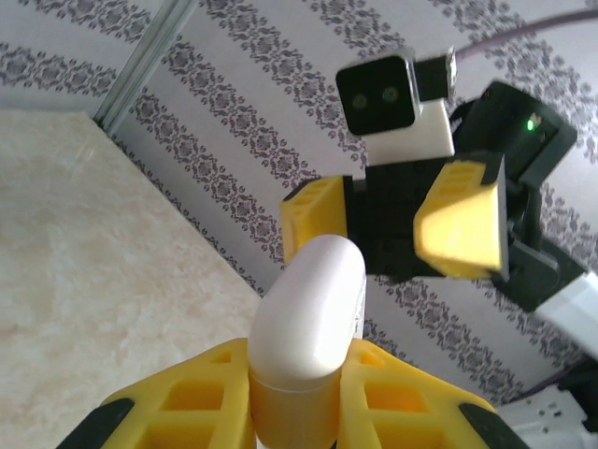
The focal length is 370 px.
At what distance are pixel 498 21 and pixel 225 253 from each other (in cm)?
65.6

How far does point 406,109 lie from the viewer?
20.3 centimetres

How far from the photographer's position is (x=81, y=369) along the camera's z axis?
1.304 ft

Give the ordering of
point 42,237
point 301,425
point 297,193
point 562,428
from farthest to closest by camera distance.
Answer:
point 42,237 → point 562,428 → point 297,193 → point 301,425

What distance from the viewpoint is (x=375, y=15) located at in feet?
2.043

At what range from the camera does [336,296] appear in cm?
8.2

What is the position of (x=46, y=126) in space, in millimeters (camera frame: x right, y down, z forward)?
(-428, -175, 631)

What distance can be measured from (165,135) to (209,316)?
1.374 feet

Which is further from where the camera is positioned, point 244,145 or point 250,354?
point 244,145

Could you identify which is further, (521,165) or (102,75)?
(102,75)

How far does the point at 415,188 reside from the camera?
213mm

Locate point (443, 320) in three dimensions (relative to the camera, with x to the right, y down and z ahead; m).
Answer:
(0.293, 0.181, 0.713)

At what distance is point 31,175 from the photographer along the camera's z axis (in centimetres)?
53.3

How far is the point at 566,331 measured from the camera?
1.022 feet

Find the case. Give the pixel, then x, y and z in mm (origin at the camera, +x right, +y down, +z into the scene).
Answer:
(308, 318), at (3, 18, 74)

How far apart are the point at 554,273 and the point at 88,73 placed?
2.576 feet

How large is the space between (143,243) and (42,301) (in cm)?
19.8

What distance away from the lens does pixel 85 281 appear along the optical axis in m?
0.477
